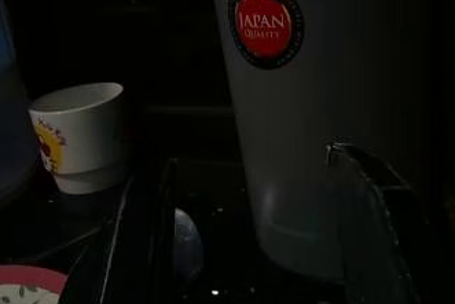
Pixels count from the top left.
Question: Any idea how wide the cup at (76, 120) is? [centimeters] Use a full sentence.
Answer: To fit around the cup at (76, 120), the fingers should spread 7.4 cm.

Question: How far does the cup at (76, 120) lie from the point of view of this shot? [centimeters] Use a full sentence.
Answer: Seen from the camera, the cup at (76, 120) lies at a depth of 45.1 cm.

